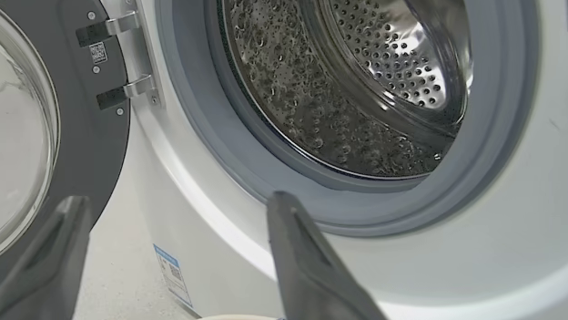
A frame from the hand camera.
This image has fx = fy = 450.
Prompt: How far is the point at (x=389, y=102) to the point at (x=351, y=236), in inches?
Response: 14.5 in or so.

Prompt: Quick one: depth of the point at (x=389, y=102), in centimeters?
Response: Its depth is about 75.9 cm.

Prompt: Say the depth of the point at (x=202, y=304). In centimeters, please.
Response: About 70.9 cm.

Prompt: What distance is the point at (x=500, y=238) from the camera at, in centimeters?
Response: It's 35.0 cm away.

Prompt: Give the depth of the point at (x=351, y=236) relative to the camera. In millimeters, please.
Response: I'd say 444 mm.

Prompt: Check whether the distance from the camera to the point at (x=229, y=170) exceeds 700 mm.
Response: no

